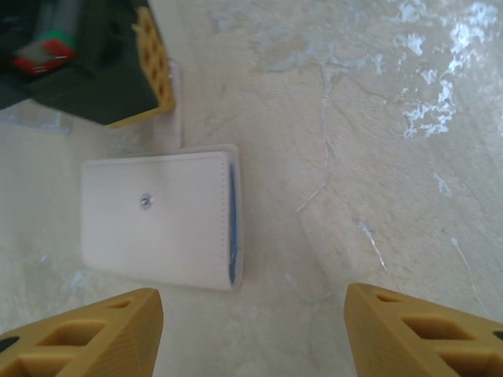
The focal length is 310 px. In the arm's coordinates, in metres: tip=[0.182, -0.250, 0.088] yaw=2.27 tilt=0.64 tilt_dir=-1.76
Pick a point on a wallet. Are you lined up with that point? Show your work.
Wallet: at (153, 221)
Going straight down, the gripper lands at: (309, 256)
Error right in the picture ≈ -0.085 m
Error up in the picture ≈ 0.015 m
Picture right, in the arm's axes = (cos(yaw), sin(yaw)) = (cos(2.27), sin(2.27)) = (-0.644, 0.765)
Picture up, in the arm's axes = (-sin(yaw), cos(yaw)) = (-0.765, -0.644)
Move = error right × picture right + error up × picture up = -0.085 × (-0.644, 0.765) + 0.015 × (-0.765, -0.644) = (0.043, -0.075) m
Goal = tip + move = (0.182, -0.250) + (0.043, -0.075) = (0.225, -0.325) m
Distance to move = √(0.043² + (-0.075)²) = 0.086 m
Lined up (within 0.02 m)? 0.086 ≥ 0.02, so no
